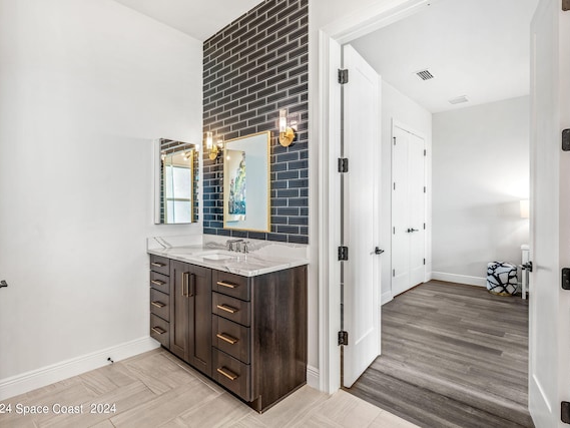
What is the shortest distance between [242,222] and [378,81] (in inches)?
68.6

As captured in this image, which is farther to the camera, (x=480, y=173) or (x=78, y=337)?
(x=480, y=173)

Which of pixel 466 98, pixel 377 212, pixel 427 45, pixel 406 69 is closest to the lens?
pixel 377 212

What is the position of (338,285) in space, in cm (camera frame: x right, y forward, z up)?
(38, 216, -51)

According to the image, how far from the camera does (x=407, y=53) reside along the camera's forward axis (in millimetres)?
3232

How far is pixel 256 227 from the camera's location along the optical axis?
264 cm

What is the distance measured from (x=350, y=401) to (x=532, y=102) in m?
2.21

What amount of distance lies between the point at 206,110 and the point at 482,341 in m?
3.58

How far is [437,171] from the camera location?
5.31m

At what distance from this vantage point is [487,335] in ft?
9.86

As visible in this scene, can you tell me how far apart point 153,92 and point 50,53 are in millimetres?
772

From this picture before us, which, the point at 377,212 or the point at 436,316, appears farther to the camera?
the point at 436,316

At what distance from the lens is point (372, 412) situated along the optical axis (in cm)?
190

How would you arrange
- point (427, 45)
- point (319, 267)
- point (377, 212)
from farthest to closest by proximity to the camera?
point (427, 45) > point (377, 212) > point (319, 267)

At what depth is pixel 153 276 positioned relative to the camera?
284 cm

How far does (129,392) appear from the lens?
218 cm

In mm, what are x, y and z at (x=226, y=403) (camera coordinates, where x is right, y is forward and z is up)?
(-383, 2038, -1256)

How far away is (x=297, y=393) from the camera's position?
2.13 meters

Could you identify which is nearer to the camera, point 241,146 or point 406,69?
point 241,146

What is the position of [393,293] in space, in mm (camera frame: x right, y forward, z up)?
(1519, 4218, -1108)

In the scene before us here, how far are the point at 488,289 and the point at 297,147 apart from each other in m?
4.06

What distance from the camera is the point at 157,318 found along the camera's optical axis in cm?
278

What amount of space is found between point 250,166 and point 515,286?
4.31m
